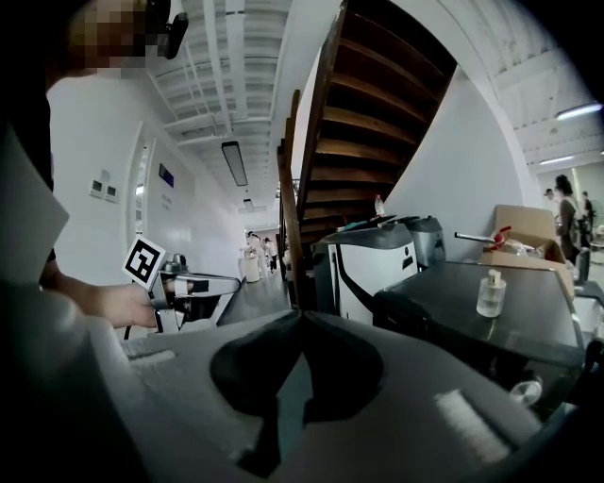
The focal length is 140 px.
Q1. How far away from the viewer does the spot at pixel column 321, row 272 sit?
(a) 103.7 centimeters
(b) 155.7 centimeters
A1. (a) 103.7 centimeters

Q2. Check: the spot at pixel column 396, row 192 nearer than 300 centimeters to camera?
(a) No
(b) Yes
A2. (b) Yes

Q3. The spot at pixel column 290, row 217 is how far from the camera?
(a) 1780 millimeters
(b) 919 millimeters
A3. (a) 1780 millimeters

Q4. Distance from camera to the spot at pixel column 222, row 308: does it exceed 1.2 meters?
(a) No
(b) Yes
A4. (b) Yes

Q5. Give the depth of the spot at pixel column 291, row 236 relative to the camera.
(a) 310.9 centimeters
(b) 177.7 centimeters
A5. (b) 177.7 centimeters

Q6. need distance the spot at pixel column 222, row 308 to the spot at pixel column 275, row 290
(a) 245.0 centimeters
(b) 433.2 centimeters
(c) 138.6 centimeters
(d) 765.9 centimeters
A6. (c) 138.6 centimeters

